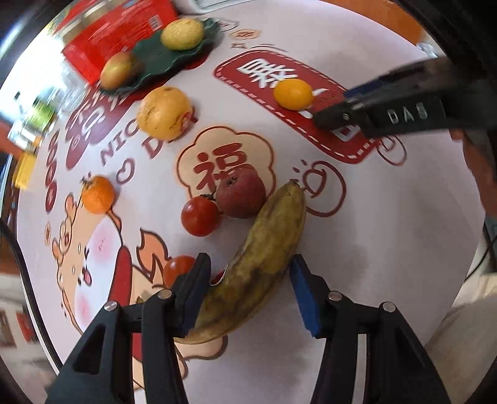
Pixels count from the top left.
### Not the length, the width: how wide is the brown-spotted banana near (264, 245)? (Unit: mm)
About 28 millimetres

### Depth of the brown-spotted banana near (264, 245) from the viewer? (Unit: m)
About 0.100 metres

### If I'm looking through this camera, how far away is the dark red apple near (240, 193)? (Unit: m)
About 0.115 metres

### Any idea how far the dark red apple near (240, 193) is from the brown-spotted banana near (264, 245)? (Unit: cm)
About 3.5 centimetres

